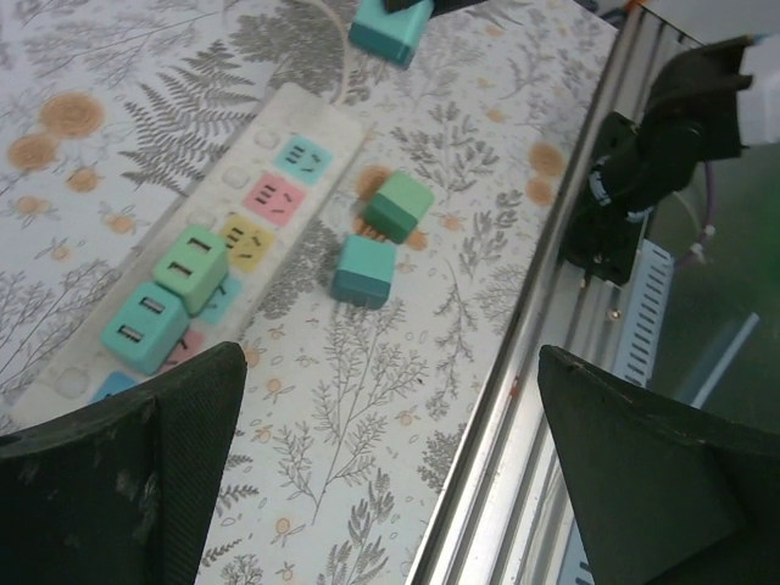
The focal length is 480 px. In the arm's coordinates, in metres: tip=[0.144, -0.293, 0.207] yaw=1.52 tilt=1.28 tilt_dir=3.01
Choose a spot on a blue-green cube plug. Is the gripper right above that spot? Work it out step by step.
Blue-green cube plug: pixel (150, 323)
Spot straight below the gripper: (317, 428)
Gap right in the picture ≈ -0.099 m
Gap up in the picture ≈ 0.039 m
Picture right, in the arm's axes = (cos(yaw), sin(yaw)) = (cos(1.52), sin(1.52)) = (0.051, 0.999)
Picture up, in the arm's axes = (-sin(yaw), cos(yaw)) = (-0.999, 0.051)
Move = gap right * picture right + gap up * picture up = -0.099 * (0.051, 0.999) + 0.039 * (-0.999, 0.051) = (-0.044, -0.097) m
Target = tip + move = (0.144, -0.293) + (-0.044, -0.097) = (0.100, -0.390) m
Length of the move = sqrt((-0.044)^2 + (-0.097)^2) = 0.107 m
Lined up (within 0.02 m)? 0.107 >= 0.02, so no
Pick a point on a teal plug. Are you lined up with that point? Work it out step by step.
Teal plug: pixel (385, 35)
Spot straight below the gripper: (317, 428)
Gap right in the picture ≈ 0.013 m
Gap up in the picture ≈ 0.224 m
Picture right, in the arm's axes = (cos(yaw), sin(yaw)) = (cos(1.52), sin(1.52)) = (0.051, 0.999)
Picture up, in the arm's axes = (-sin(yaw), cos(yaw)) = (-0.999, 0.051)
Move = gap right * picture right + gap up * picture up = 0.013 * (0.051, 0.999) + 0.224 * (-0.999, 0.051) = (-0.223, 0.024) m
Target = tip + move = (0.144, -0.293) + (-0.223, 0.024) = (-0.079, -0.269) m
Length of the move = sqrt((-0.223)^2 + 0.024^2) = 0.224 m
Lined up (within 0.02 m)? 0.224 >= 0.02, so no
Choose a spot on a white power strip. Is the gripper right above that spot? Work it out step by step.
White power strip: pixel (258, 200)
Spot straight below the gripper: (317, 428)
Gap right in the picture ≈ -0.056 m
Gap up in the picture ≈ 0.150 m
Picture right, in the arm's axes = (cos(yaw), sin(yaw)) = (cos(1.52), sin(1.52)) = (0.051, 0.999)
Picture up, in the arm's axes = (-sin(yaw), cos(yaw)) = (-0.999, 0.051)
Move = gap right * picture right + gap up * picture up = -0.056 * (0.051, 0.999) + 0.150 * (-0.999, 0.051) = (-0.153, -0.048) m
Target = tip + move = (0.144, -0.293) + (-0.153, -0.048) = (-0.009, -0.341) m
Length of the move = sqrt((-0.153)^2 + (-0.048)^2) = 0.160 m
Lined up (within 0.02 m)? 0.160 >= 0.02, so no
